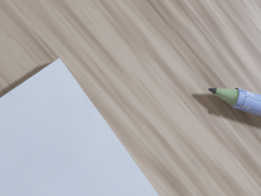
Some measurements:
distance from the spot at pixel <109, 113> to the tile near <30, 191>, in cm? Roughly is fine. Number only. 6
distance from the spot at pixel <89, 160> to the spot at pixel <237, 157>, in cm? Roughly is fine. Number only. 10
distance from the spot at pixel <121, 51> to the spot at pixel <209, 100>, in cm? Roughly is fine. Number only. 6
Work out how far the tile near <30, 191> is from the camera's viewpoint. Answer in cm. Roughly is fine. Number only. 25
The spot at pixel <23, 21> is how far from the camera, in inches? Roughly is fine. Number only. 10
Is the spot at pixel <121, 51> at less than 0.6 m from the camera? Yes.
